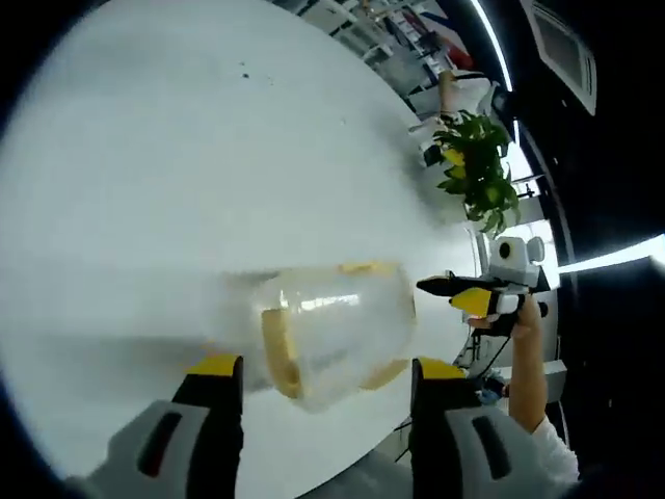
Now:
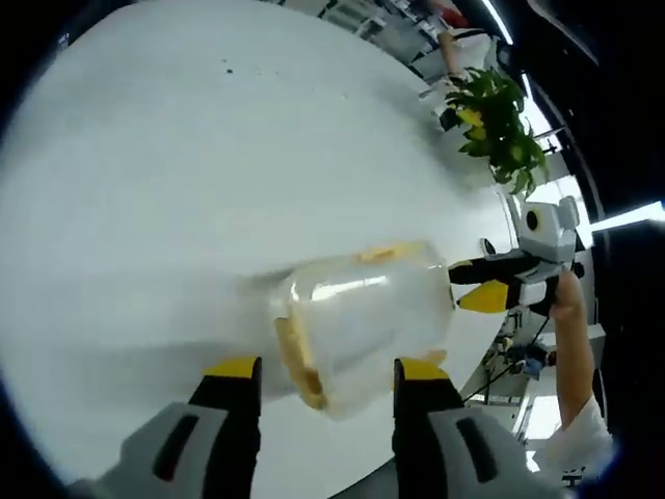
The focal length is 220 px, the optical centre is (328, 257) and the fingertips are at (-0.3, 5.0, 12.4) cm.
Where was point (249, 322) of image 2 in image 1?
[233, 320]
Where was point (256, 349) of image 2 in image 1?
[238, 347]
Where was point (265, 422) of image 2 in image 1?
[245, 420]
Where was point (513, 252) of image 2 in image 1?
[482, 277]
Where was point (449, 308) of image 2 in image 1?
[414, 320]
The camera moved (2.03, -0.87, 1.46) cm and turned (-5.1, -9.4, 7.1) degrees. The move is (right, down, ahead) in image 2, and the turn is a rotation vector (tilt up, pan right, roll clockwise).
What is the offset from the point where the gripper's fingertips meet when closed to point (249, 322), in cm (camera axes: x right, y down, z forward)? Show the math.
Match in image 1: (233, 320)
Lens distortion: small
With the camera's turn undone = (233, 320) rotated by (5.1, 9.4, -7.1) degrees = (281, 305)
Shift in x = 281 - 249 = 32 px
Pixels from centre = 281 - 328 = -47 px
Depth = (focal length * move right - pixels from centre * move ahead) / shift = (220 * 2.03 - (-47) * 1.46) / 32 = (446.6 - (-68.62)) / 32 = 515.22 / 32 = 16.1 cm
Right of the camera ≈ -6.2 cm
Down from the camera ≈ 5.1 cm
From the fingertips = (right, down, depth) - fingertips = (-6.2, 5.1, 16.1) - (-0.3, 5.0, 12.4) = (-5.9, 0.1, 3.7) cm
Between the fingers? no
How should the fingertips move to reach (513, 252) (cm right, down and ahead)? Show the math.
Match in image 1: (482, 277)
Lens distortion: too large to triangulate
Depth ≈ 21.2 cm
Right of the camera ≈ 24.6 cm
Down from the camera ≈ -0.8 cm
From the fingertips = (right, down, depth) - fingertips = (24.6, -0.8, 21.2) - (-0.3, 5.0, 12.4) = (24.9, -5.8, 8.8) cm
Between the fingers? no
